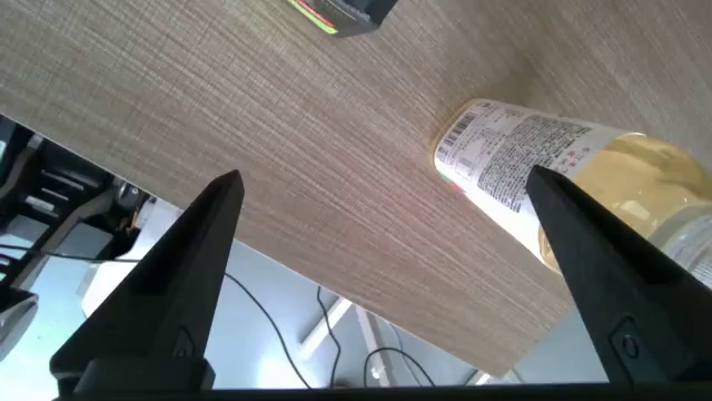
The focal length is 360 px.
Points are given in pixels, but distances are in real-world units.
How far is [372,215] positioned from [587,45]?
0.620 ft

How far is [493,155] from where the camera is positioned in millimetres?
195

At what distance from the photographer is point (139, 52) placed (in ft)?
0.661

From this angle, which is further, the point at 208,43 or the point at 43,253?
the point at 43,253

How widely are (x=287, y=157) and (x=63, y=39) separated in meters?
0.134

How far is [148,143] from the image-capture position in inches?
8.60

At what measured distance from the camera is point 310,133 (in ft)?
0.767

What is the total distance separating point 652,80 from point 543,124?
0.508ft

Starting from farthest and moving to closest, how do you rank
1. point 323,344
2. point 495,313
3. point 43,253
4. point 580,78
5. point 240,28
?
point 323,344, point 43,253, point 495,313, point 580,78, point 240,28

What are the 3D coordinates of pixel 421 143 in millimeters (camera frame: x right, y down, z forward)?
(46, -39, 249)

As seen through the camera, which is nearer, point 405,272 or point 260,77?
point 260,77

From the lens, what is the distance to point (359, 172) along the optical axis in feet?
0.817

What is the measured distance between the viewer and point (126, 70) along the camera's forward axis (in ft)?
0.667

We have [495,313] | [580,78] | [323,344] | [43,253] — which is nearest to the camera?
[580,78]

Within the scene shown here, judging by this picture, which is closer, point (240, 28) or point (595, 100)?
point (240, 28)

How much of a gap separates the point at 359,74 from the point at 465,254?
0.532 feet

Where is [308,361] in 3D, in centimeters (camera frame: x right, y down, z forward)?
(-15.9, 55.7, 125.4)

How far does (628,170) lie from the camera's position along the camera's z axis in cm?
13.3

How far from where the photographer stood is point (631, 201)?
128mm

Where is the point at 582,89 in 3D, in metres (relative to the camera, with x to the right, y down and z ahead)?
(0.163, -0.079, 0.257)

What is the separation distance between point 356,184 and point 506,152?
0.333 feet

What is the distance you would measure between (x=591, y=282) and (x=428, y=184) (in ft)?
0.559

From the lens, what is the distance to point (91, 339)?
66mm
